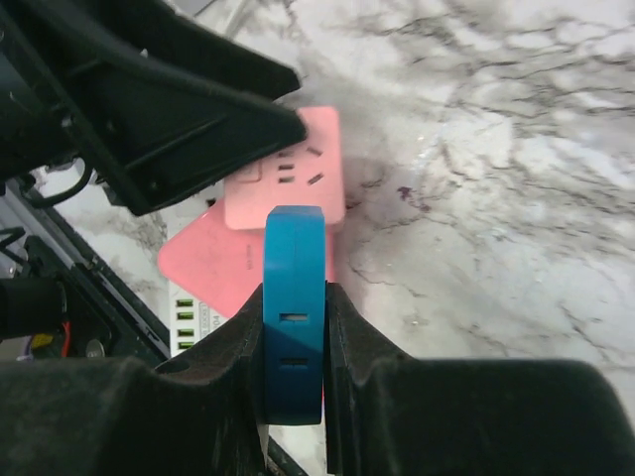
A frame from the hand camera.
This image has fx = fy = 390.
<question>How far is pixel (207, 419) from where the picture was taken? (in centimetres) Tell me briefly.</question>
<answer>Roughly 5.6 cm from the viewpoint.</answer>
<question>How far away does pixel (327, 167) sit from the point where this was shot? (in centimetres) Answer in a sentence.</question>
<answer>I'd say 18.9 cm.</answer>
<question>How far is pixel (265, 329) from me, looking through this camera? (in centimetres) Answer in a sentence.</question>
<answer>That's 10.7 cm.</answer>
<question>Can you tell how far pixel (571, 97) is from the camera? (in centimetres) Tell me briefly.</question>
<answer>Looks like 20.8 cm.</answer>
<question>depth from camera for pixel (307, 57)
(in centimetres) Answer in a sentence.</question>
<answer>That's 28.9 cm.</answer>
<question>From where this photo was taken, how far away is pixel (234, 377)? (in centimetres) Answer in a sentence.</question>
<answer>It's roughly 7.3 cm from the lens.</answer>
<question>Estimate the true distance between pixel (234, 377) and pixel (207, 419). (in centimetres) Tell me briefly.</question>
<answer>Best guess: 1.8 cm.</answer>
